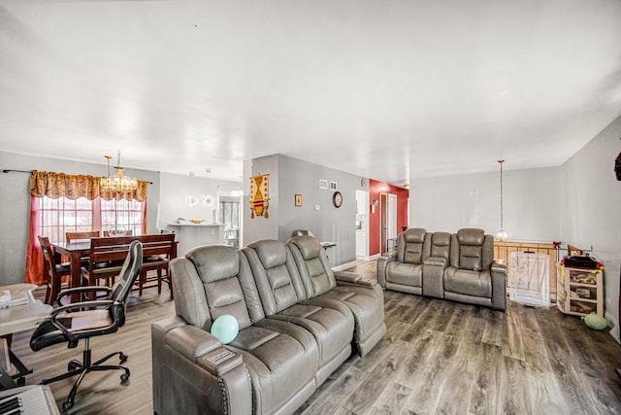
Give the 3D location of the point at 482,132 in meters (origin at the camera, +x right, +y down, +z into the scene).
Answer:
(2.38, -1.03, 3.54)

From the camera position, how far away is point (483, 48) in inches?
68.1

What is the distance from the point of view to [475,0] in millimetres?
1340

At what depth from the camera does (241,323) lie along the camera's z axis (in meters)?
2.09

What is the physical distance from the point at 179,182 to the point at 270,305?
6258mm

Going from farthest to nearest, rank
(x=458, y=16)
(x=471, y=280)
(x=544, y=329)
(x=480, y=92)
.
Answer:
1. (x=471, y=280)
2. (x=544, y=329)
3. (x=480, y=92)
4. (x=458, y=16)

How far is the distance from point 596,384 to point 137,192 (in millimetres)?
8153

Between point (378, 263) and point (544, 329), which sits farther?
point (378, 263)

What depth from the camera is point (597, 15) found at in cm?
143

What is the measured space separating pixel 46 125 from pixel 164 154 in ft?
5.56

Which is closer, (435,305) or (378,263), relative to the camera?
(435,305)

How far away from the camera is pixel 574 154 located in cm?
475

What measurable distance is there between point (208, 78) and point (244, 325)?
208 centimetres

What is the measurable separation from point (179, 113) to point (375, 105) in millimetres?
2168

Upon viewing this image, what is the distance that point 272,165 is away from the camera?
16.1ft

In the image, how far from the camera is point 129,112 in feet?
9.33

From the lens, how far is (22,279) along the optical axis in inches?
192

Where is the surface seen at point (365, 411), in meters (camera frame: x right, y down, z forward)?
(0.40, 1.47, 1.85)

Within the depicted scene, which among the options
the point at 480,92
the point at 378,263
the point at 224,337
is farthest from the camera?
the point at 378,263

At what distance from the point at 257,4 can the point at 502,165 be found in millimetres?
6771

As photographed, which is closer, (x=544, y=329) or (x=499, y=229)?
(x=544, y=329)

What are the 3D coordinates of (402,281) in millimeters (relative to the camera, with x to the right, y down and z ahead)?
(1645, 1323, 4594)

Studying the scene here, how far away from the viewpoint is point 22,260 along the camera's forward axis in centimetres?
489
